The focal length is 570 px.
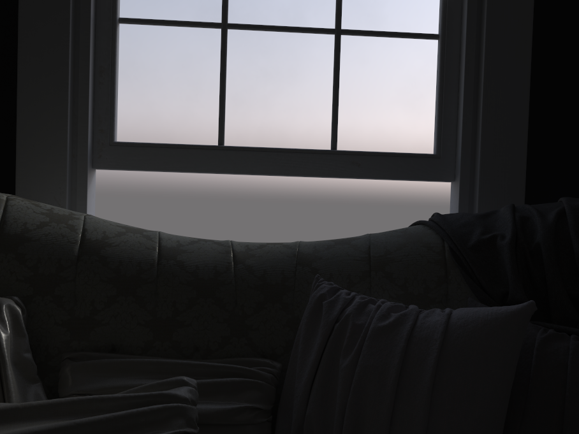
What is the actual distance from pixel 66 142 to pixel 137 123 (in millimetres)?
262

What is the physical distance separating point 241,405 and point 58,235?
68 centimetres

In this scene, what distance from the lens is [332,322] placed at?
1.31m

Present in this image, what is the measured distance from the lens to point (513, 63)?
207 centimetres

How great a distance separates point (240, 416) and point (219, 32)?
1432 millimetres

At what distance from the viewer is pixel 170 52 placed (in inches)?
83.7

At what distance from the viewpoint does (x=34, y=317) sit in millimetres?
1434

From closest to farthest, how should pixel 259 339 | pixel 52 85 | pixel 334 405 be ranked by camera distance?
pixel 334 405 < pixel 259 339 < pixel 52 85

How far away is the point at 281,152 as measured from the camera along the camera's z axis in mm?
2125

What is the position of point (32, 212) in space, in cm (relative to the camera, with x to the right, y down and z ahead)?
(-71, -1, 157)

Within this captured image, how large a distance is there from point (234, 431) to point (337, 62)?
4.63 ft

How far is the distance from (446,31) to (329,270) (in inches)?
44.7

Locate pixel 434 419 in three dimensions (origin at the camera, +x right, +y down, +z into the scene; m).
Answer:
(0.29, 0.40, 1.11)

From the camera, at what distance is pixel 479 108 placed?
2090 mm

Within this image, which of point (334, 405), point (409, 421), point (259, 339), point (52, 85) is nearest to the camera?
point (409, 421)

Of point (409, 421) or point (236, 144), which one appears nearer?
point (409, 421)

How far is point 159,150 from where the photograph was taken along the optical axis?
211cm

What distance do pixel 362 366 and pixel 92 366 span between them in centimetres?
65

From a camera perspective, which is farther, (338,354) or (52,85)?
(52,85)

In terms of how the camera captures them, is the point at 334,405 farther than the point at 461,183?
No

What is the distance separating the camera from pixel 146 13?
2118mm

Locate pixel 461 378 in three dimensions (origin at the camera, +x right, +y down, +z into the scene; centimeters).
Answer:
(35, 33, 114)

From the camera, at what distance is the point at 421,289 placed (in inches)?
59.3
